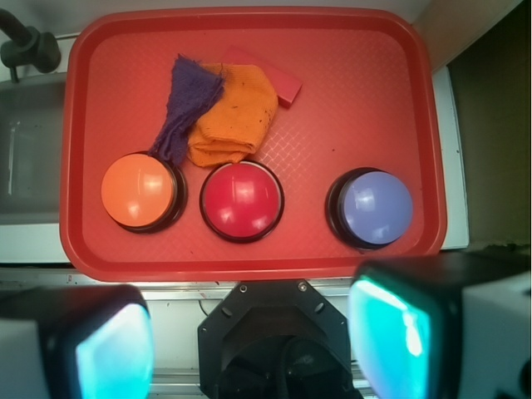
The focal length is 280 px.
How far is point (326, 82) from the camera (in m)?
0.301
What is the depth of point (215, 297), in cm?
27.9
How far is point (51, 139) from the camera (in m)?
0.288
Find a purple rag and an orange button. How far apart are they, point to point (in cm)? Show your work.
Purple rag: pixel (189, 105), depth ≈ 25.9 cm
Orange button: pixel (140, 191), depth ≈ 25.4 cm
Offset across the image ≈ 9.4 cm
Depth offset = 25.9 - 25.4 = 0.5 cm
Distance = sqrt(offset across the image^2 + depth offset^2) = sqrt(9.4^2 + 0.5^2) = 9.4 cm
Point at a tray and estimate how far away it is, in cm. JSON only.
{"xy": [391, 100], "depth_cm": 30.3}
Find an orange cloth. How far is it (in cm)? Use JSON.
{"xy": [237, 111], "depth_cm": 26.6}
